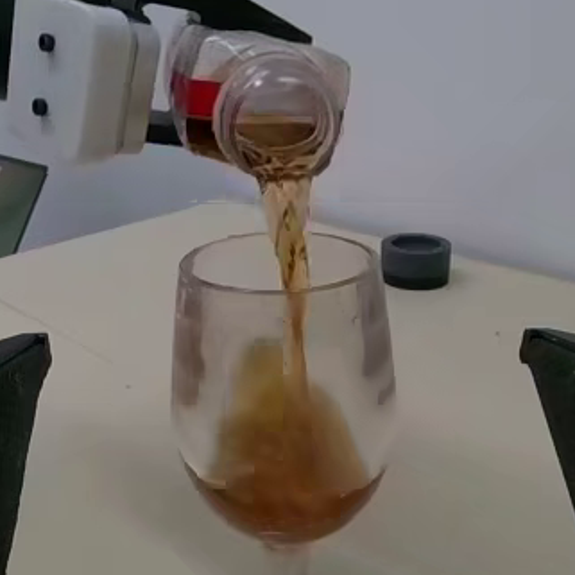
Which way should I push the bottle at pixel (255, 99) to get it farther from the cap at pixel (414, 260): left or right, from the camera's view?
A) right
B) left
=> B
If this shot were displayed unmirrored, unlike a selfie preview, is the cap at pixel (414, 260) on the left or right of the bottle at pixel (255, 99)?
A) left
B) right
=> B
